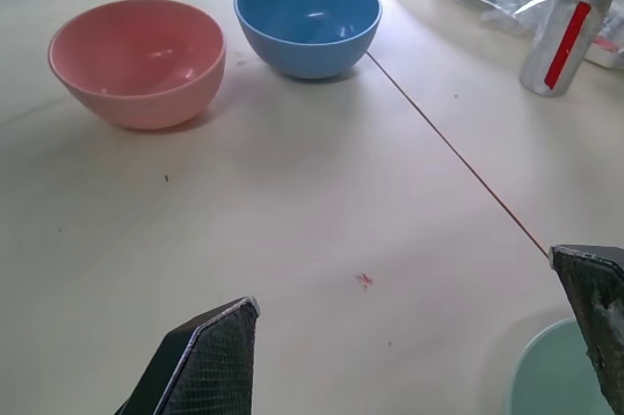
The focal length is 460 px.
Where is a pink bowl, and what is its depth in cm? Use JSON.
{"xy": [135, 62], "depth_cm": 39.0}
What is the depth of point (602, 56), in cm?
46.9
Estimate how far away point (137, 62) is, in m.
0.39
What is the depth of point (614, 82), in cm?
47.7
